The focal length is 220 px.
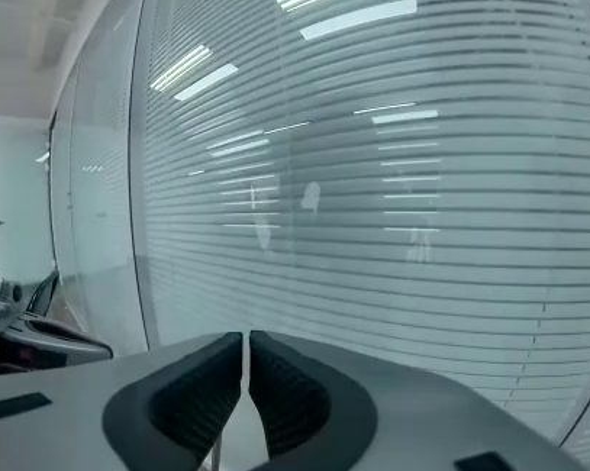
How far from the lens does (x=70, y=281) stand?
1379 mm

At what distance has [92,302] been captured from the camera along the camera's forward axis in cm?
106.3

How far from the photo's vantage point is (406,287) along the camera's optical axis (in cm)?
32.0

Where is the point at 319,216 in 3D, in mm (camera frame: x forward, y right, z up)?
(362, 41, 31)

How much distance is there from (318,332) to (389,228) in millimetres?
224

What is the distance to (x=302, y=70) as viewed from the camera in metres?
0.33

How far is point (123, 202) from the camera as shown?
25.90 inches

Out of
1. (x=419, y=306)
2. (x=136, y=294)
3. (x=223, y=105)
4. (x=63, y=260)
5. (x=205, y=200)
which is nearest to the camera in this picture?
(x=419, y=306)

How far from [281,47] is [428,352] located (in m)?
0.59

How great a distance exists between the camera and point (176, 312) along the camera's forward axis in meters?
0.60

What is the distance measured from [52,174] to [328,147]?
3.04m

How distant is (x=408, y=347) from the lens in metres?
0.33

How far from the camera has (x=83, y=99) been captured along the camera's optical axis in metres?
0.86

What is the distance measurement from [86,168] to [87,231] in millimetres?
372

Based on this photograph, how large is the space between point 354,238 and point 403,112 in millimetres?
200

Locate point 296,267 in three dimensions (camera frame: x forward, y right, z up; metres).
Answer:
(0.396, 0.003, -0.057)

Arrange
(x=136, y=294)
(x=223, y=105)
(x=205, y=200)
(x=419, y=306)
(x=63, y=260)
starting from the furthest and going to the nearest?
1. (x=63, y=260)
2. (x=136, y=294)
3. (x=205, y=200)
4. (x=223, y=105)
5. (x=419, y=306)

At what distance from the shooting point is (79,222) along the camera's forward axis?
1012 millimetres

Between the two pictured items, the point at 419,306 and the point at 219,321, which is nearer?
the point at 419,306

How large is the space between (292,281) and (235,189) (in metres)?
0.22

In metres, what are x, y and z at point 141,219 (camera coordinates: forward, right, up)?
(0.618, -0.512, 0.051)

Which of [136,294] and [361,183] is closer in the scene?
[361,183]

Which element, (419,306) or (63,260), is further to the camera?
(63,260)
